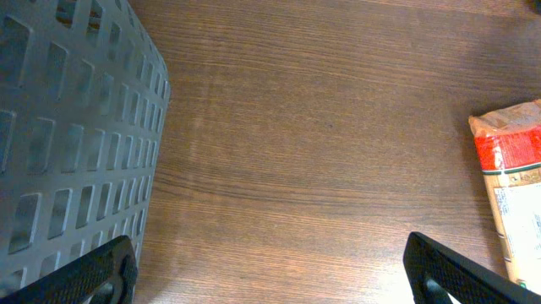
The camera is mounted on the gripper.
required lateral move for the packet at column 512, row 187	right
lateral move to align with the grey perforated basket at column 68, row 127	4.9 inches left
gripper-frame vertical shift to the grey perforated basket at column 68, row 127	0.5 inches up
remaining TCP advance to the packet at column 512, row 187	7.3 inches
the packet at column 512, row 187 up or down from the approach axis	down
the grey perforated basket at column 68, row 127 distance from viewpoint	6.5 inches
